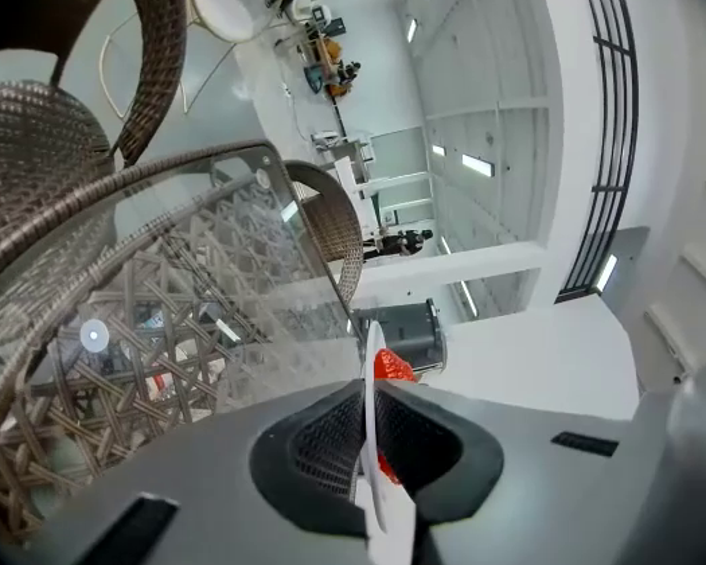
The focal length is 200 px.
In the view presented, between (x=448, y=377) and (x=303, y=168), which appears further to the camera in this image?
(x=448, y=377)

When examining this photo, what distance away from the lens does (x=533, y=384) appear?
150.2 cm

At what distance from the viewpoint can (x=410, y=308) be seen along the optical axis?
5.709ft

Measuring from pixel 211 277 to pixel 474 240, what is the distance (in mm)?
4847

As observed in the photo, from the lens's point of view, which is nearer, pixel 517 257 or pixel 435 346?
pixel 435 346

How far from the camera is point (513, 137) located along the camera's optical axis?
1.77 metres

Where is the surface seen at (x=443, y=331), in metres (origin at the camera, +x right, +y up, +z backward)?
(0.737, -0.407, -1.548)

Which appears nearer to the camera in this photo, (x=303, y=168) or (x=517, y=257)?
(x=303, y=168)

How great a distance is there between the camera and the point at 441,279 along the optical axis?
1898mm

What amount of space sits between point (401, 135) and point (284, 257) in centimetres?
560.5

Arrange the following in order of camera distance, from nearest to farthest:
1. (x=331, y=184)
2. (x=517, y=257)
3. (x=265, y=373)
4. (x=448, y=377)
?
(x=265, y=373) < (x=331, y=184) < (x=517, y=257) < (x=448, y=377)

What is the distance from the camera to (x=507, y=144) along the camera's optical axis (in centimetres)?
192.2

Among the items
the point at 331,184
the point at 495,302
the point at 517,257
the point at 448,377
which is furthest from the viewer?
the point at 495,302

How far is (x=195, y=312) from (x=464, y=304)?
5.28m

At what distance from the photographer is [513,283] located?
2.67m

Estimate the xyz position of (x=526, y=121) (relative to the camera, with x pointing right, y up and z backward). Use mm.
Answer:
(1880, 1792, -1418)

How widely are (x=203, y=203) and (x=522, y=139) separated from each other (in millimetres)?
3014

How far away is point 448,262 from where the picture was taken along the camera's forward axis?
1862mm

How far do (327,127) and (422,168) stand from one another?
270.6cm

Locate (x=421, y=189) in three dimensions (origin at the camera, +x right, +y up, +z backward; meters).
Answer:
(1.775, 2.464, -4.854)

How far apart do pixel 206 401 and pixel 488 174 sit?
325.1 centimetres

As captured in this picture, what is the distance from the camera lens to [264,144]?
0.902 ft

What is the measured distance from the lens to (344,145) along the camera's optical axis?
2920mm
